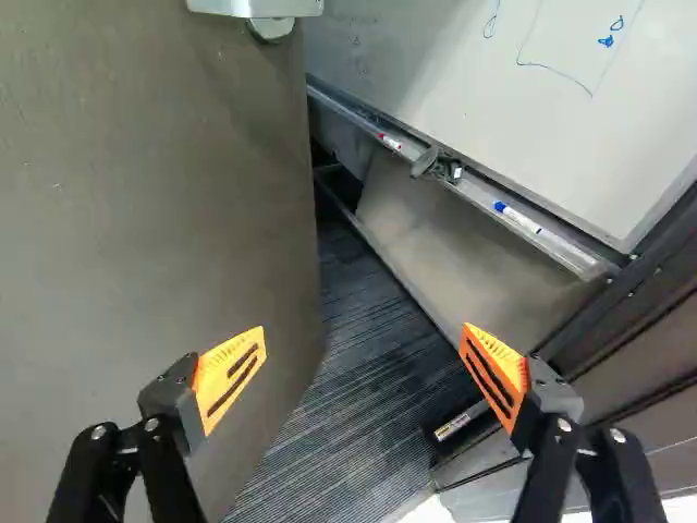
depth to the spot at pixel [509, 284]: 0.87m
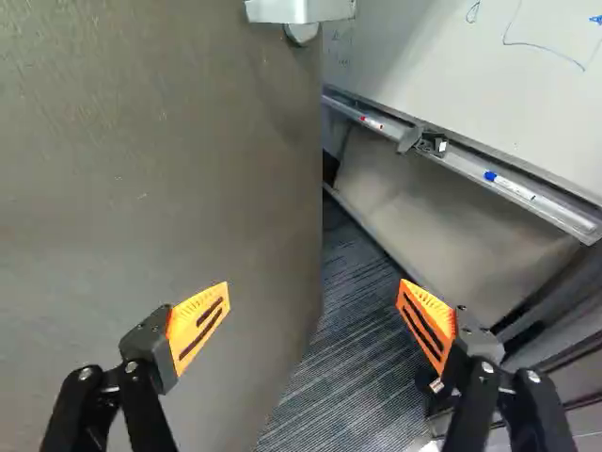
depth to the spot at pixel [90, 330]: 0.18m
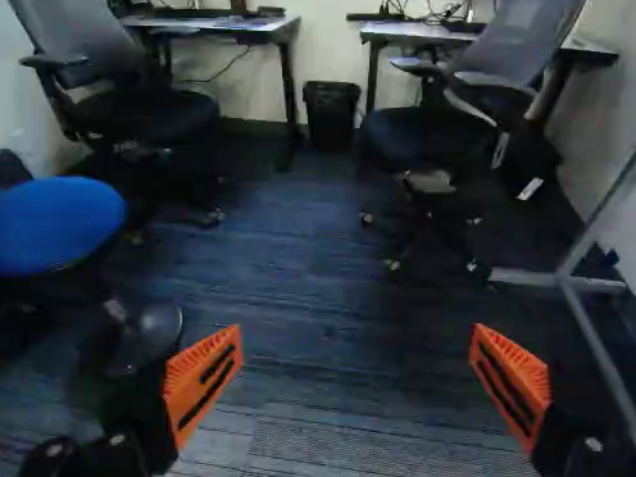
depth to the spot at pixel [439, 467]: 0.76m
